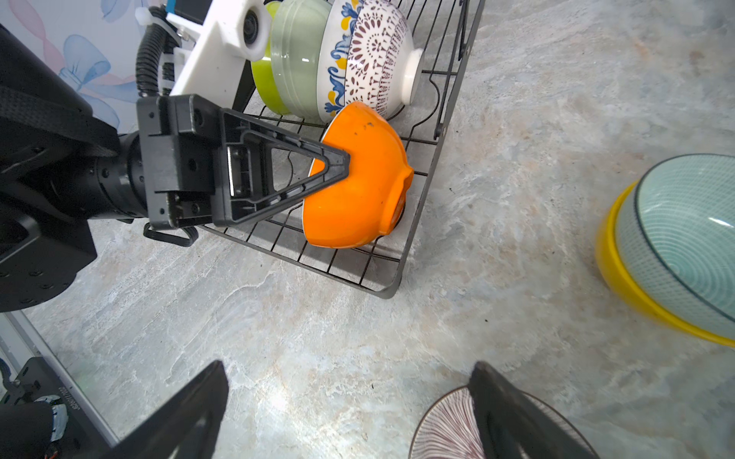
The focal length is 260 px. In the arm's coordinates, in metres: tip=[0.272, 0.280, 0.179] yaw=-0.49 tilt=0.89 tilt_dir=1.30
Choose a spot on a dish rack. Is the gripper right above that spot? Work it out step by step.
Dish rack: at (368, 266)
Spot straight below the gripper: (397, 358)
Gap right in the picture ≈ -0.025 m
Gap up in the picture ≈ 0.084 m
Picture right, in the arm's axes = (cos(yaw), sin(yaw)) = (cos(-0.49), sin(-0.49)) = (0.882, -0.471)
Picture up, in the arm's axes = (-sin(yaw), cos(yaw)) = (0.471, 0.882)
Move = gap right × picture right + gap up × picture up = -0.025 × (0.882, -0.471) + 0.084 × (0.471, 0.882) = (0.018, 0.086) m
New position = tip + move = (0.272, 0.280) + (0.018, 0.086) = (0.290, 0.366) m
Distance to move = √(0.018² + 0.086²) = 0.088 m
Lined up (within 0.02 m)? 0.088 ≥ 0.02, so no
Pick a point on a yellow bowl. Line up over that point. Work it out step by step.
Yellow bowl: at (618, 279)
Spot straight below the gripper: (397, 358)
Gap right in the picture ≈ 0.158 m
Gap up in the picture ≈ 0.052 m
Picture right, in the arm's axes = (cos(yaw), sin(yaw)) = (cos(-0.49), sin(-0.49)) = (0.882, -0.471)
Picture up, in the arm's axes = (-sin(yaw), cos(yaw)) = (0.471, 0.882)
Move = gap right × picture right + gap up × picture up = 0.158 × (0.882, -0.471) + 0.052 × (0.471, 0.882) = (0.164, -0.029) m
New position = tip + move = (0.272, 0.280) + (0.164, -0.029) = (0.436, 0.251) m
Distance to move = √(0.164² + (-0.029)²) = 0.167 m
Already lined up (within 0.02 m)? 0.167 ≥ 0.02, so no
